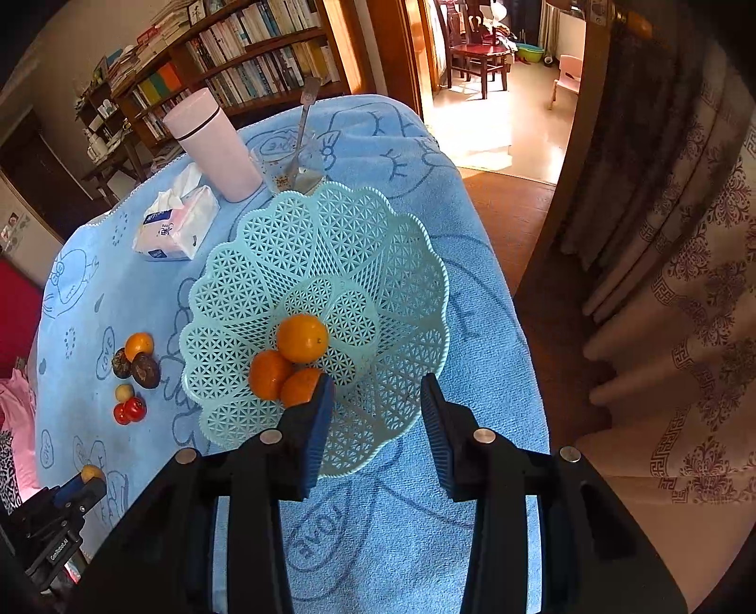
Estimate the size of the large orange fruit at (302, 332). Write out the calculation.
Real size ≈ 3.5 cm
Edge pixels: (302, 313), (302, 362)
Apparent size = 362 − 313 = 49 px
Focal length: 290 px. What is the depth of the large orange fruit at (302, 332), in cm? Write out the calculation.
Depth = focal length × real size / apparent size = 290 × 3.5 / 49 = 20.7 cm
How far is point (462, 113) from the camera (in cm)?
164.8
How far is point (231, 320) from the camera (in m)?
0.238
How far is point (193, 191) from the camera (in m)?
0.305
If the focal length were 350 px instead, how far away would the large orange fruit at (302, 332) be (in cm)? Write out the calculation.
Depth = focal length × real size / apparent size = 350 × 3.5 / 49 = 25.0 cm
